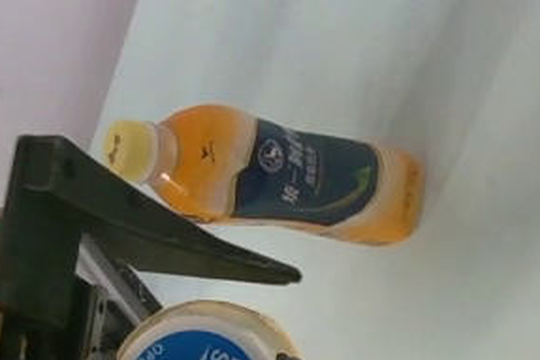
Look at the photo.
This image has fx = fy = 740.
Query: How wide does the tall yellow juice bottle located at (219, 163) measure? Roughly is fine. Spell it out.
Result: Six centimetres.
Query: distance from camera to the tall yellow juice bottle located at (219, 163)? Roughly is fine. Spell it out.
Result: Thirty-nine centimetres.
Query: Now find how far the tall yellow juice bottle located at (219, 163) is from the yellow cap located at (130, 144). Roughly is fine. Spell it out.
Result: Five centimetres.
